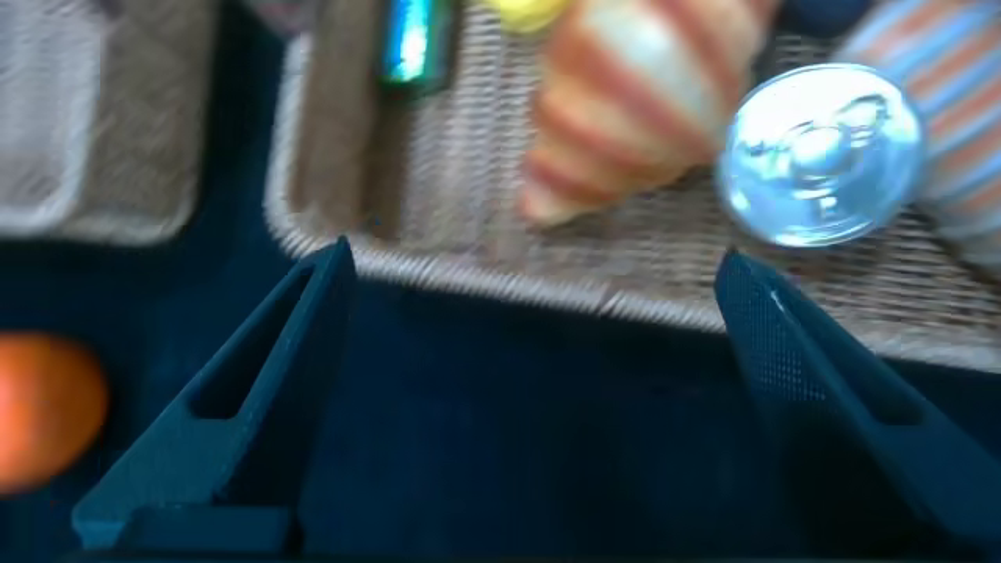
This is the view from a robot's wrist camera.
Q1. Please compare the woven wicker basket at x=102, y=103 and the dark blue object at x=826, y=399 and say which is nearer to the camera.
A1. dark blue object

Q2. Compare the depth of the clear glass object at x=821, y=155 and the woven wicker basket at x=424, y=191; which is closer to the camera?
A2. clear glass object

